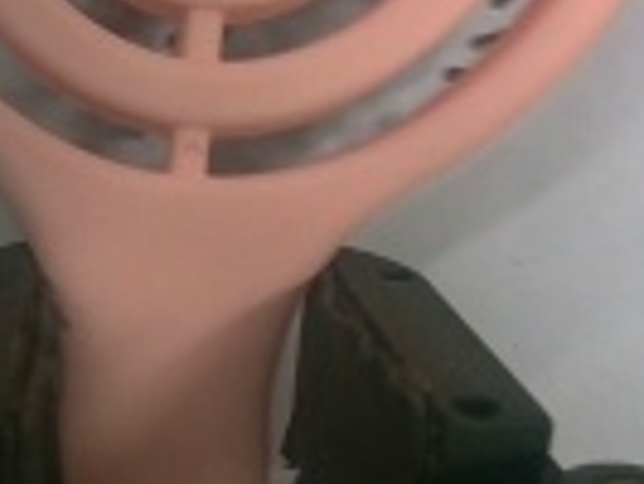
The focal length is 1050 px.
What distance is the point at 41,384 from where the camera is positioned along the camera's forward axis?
0.075 m

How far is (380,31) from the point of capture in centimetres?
8.1

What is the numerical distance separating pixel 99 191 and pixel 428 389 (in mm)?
28

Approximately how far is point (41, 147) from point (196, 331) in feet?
0.062

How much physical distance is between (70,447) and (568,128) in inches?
2.57

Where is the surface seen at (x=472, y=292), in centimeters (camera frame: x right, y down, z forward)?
(1.5, 0.6, 12.0)

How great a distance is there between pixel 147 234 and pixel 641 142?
0.204 feet

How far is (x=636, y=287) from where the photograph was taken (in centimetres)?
12.2

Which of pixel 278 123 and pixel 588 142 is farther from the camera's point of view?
pixel 588 142

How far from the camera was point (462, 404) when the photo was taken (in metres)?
0.073

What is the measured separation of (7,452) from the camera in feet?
0.214

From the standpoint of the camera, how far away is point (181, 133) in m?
0.080

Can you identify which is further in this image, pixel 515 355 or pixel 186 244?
pixel 515 355

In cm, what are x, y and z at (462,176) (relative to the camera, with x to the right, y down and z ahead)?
(1.4, -0.7, 11.9)

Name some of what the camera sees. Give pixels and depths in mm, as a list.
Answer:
- pink hairbrush (215,12): 79 mm

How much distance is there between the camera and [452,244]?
11.9 centimetres

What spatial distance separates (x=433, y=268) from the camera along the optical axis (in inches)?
4.70
